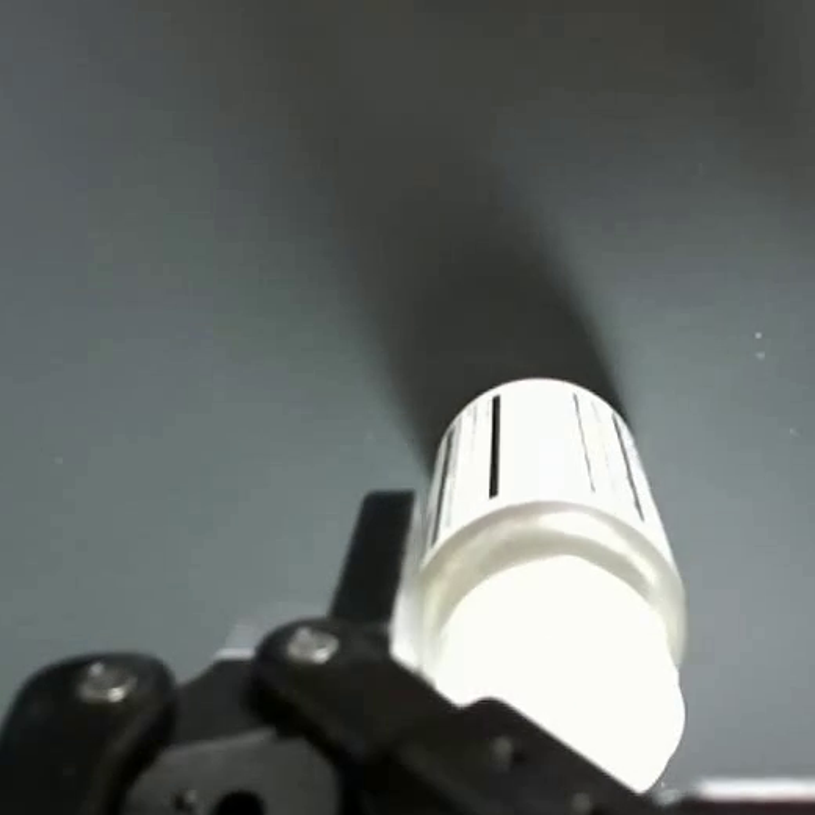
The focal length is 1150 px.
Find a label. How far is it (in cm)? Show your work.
Location: (538, 445)
Opposite edges: (433, 469), (643, 470)
Span in pixels = √((643 - 433)² + (470 - 469)²) = 210 px
True span ≈ 4.6 cm
Distance from the camera = focal length · true span / span in pixels = 1150 · 4.6 / 210 = 25.2 cm
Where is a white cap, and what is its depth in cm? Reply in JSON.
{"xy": [552, 638], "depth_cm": 18.9}
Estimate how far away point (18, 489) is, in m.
0.28
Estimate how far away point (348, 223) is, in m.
0.27
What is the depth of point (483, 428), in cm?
25.4
